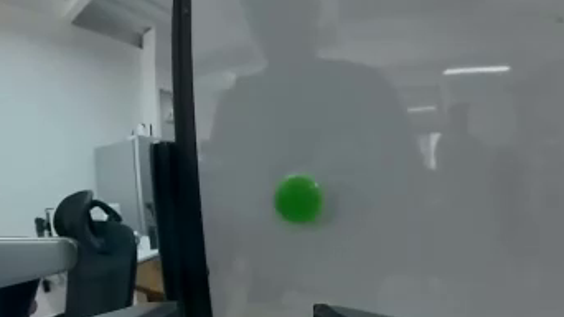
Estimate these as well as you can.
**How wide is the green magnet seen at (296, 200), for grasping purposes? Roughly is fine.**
0.03 m.

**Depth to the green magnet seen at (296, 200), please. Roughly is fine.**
0.15 m.

